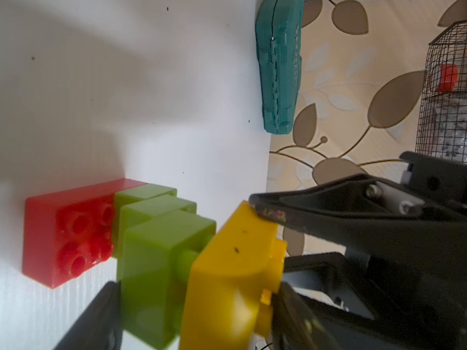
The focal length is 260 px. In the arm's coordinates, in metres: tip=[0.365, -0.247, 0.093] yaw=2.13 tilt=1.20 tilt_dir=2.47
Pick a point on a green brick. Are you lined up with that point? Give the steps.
Green brick: at (160, 258)
Going straight down, the gripper lands at: (89, 263)
Gap right in the image ≈ -0.015 m (measured parallel to the ground, though from here the point appears right of the landing spot)
Gap up in the image ≈ 0.020 m
Image right, in the arm's axes = (cos(yaw), sin(yaw)) = (cos(2.13), sin(2.13)) = (-0.531, 0.848)
Image up, in the arm's axes = (-sin(yaw), cos(yaw)) = (-0.848, -0.531)
Move = gap right * image right + gap up * image up = -0.015 * (-0.531, 0.848) + 0.020 * (-0.848, -0.531) = (-0.009, -0.023) m
New position = tip + move = (0.365, -0.247) + (-0.009, -0.023) = (0.356, -0.270) m
Distance to move = sqrt((-0.009)^2 + (-0.023)^2) = 0.025 m
Lined up (within 0.02 m)? 0.025 >= 0.02, so no
